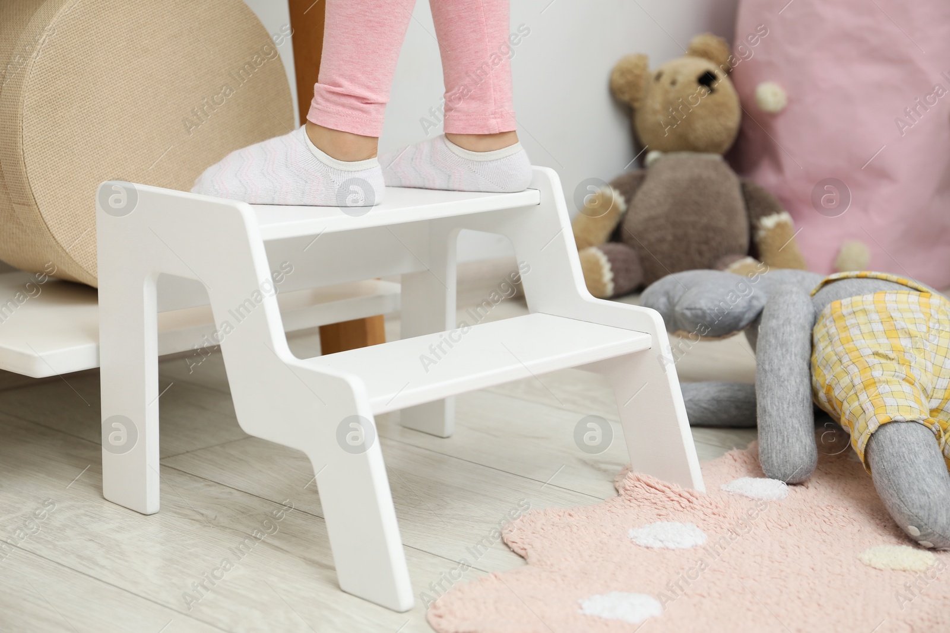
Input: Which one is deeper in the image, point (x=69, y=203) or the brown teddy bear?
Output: brown teddy bear
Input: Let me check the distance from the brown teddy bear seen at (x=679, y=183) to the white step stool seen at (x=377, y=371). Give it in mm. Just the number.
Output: 971
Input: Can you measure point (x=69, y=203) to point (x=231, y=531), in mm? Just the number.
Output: 312
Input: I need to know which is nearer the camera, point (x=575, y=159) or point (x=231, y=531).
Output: point (x=231, y=531)
